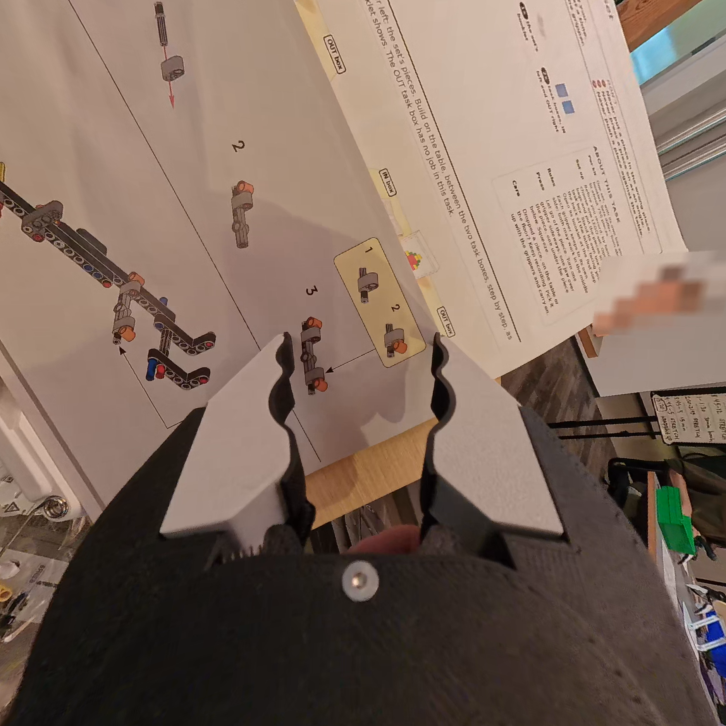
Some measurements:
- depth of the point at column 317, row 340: 6 inches
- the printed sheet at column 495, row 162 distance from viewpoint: 6 inches
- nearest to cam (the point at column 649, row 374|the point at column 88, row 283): the point at column 88, row 283
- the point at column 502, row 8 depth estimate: 7 inches
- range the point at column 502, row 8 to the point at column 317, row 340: 8 inches
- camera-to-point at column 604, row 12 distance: 8 inches
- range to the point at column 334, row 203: 6 inches
